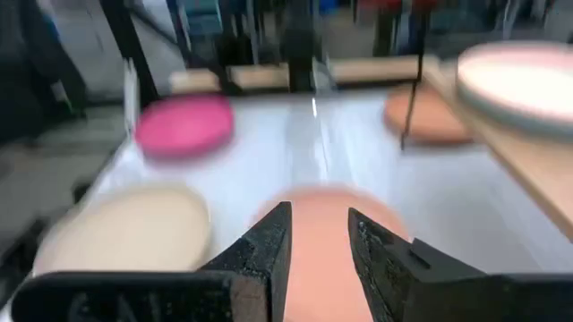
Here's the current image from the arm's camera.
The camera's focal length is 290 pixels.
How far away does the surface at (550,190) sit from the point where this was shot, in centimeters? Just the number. 21.4
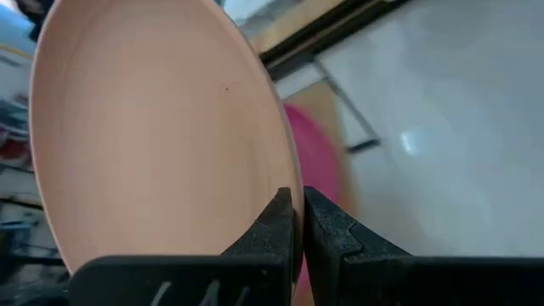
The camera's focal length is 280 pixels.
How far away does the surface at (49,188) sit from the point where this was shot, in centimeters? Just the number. 18.4
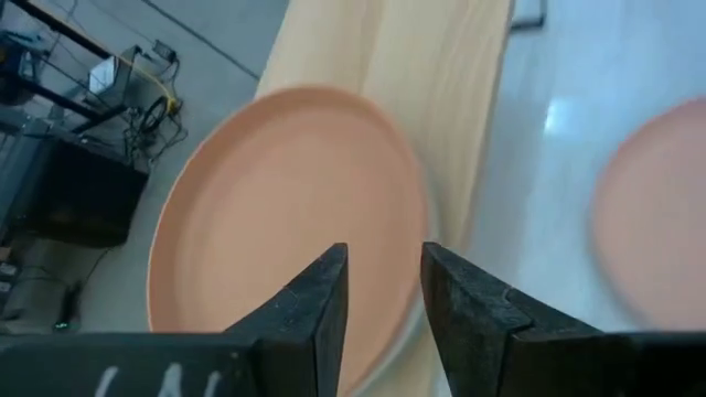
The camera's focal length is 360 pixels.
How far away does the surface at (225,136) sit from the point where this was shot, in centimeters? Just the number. 23.3
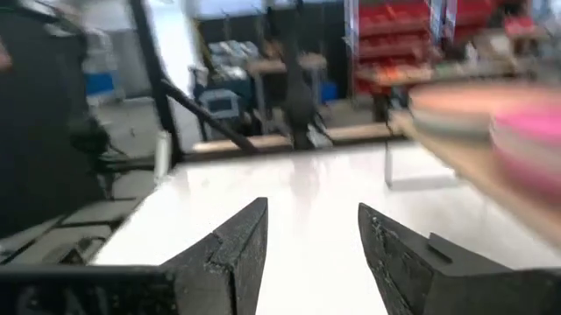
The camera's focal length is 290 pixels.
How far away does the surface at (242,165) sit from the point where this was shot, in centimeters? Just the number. 73.3
